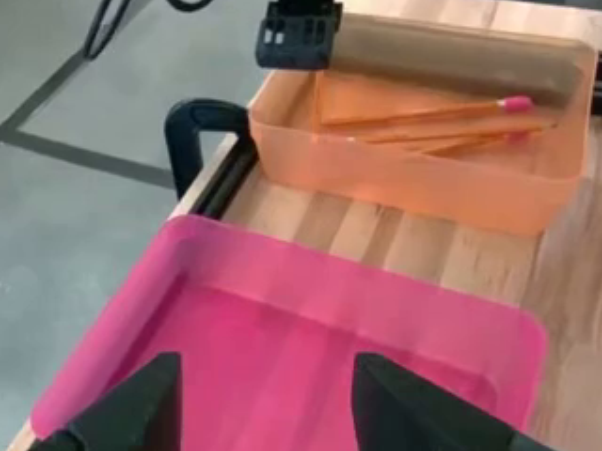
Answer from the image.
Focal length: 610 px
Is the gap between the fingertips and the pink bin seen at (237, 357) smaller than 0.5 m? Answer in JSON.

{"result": true}

